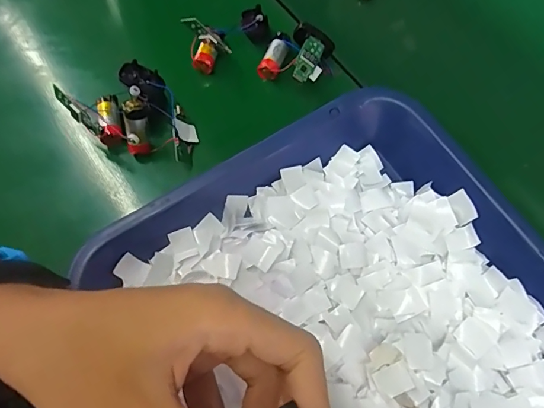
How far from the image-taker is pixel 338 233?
0.273 m

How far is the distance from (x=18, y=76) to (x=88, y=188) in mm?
117

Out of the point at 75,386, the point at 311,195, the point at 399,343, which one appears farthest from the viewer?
the point at 311,195

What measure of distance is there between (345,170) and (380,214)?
3.9 cm

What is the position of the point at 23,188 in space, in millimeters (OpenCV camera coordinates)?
(-182, -11, 320)

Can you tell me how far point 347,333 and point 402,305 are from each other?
37 millimetres

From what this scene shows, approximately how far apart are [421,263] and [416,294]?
1.9 centimetres

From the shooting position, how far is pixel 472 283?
0.264 meters

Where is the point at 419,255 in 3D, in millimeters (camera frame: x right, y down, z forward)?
(91, 32, 269)

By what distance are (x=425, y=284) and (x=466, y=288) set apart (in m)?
0.024

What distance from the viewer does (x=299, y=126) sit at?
0.288 m

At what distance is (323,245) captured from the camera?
0.889ft

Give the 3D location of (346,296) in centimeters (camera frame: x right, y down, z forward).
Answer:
(4.5, 5.5, 26.2)

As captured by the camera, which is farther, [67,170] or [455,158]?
[67,170]

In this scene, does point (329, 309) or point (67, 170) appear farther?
point (67, 170)

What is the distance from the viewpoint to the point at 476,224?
268mm

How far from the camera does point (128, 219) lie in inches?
10.40

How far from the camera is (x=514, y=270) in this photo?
0.259 metres

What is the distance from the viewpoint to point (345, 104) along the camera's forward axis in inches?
11.43

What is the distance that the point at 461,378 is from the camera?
244 millimetres

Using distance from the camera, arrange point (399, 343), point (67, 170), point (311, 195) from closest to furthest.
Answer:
1. point (399, 343)
2. point (311, 195)
3. point (67, 170)

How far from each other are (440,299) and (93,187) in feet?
0.811

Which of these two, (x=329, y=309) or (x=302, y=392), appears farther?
(x=329, y=309)
